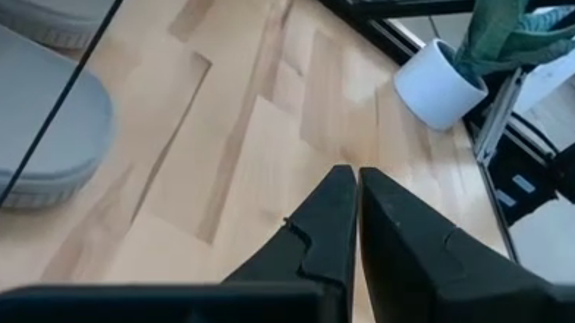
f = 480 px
How much is the width of the white pot in inches?

3.7 inches.

